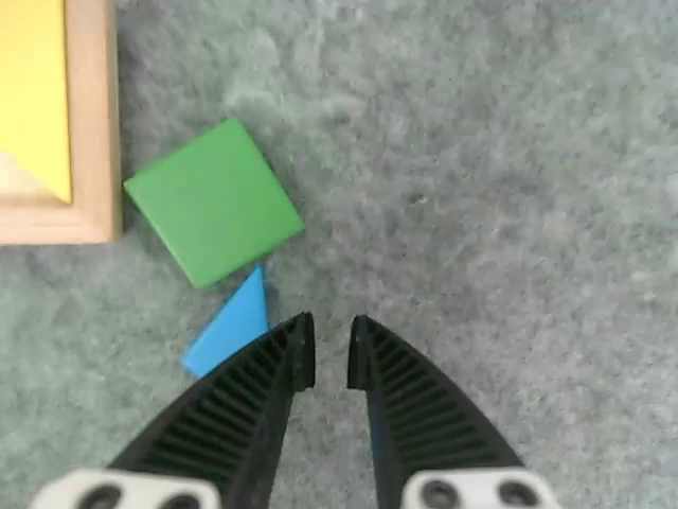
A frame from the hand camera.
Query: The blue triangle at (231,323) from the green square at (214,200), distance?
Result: roughly 3.4 cm
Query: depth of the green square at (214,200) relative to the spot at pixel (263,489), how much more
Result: roughly 3.9 cm
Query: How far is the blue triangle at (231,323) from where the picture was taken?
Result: roughly 13.3 cm
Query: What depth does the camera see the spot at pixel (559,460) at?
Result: roughly 16.0 cm
